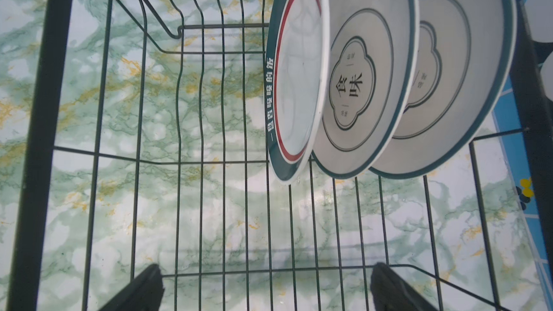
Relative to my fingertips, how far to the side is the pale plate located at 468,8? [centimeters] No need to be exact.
Maybe 13 centimeters right.
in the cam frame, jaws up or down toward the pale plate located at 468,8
Up, toward the pale plate located at 468,8.
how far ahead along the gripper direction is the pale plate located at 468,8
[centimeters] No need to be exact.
11 centimeters in the pointing direction.
